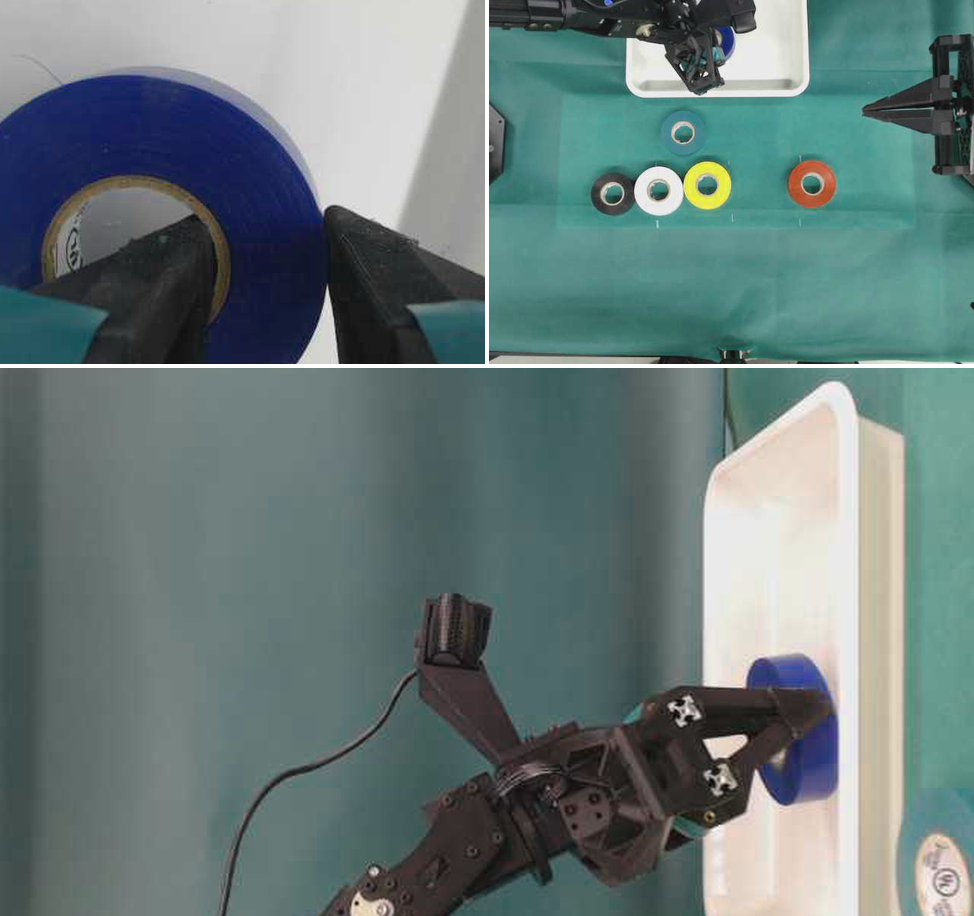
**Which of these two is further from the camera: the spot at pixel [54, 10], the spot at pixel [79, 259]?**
spot at pixel [54, 10]

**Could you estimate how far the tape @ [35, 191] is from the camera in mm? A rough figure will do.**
129

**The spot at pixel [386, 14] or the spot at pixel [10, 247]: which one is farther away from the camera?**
spot at pixel [386, 14]

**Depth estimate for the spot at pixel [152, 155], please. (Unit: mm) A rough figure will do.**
126

